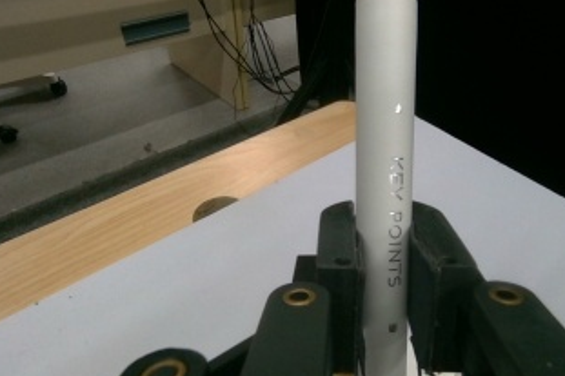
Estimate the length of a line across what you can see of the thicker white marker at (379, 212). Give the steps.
Physical span: about 1.2 cm
Endpoints: (357, 212), (412, 212)
Span in the image = 412 - 357 = 55 px
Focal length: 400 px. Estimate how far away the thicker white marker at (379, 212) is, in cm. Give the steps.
Depth = focal length * physical span / span in the image = 400 * 1.2 / 55 = 8.7 cm
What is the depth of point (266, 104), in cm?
164.9
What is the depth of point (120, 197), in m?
0.37
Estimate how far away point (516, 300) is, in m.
0.07
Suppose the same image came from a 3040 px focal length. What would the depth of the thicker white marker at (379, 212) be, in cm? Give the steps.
Depth = focal length * physical span / span in the image = 3040 * 1.2 / 55 = 66.3 cm
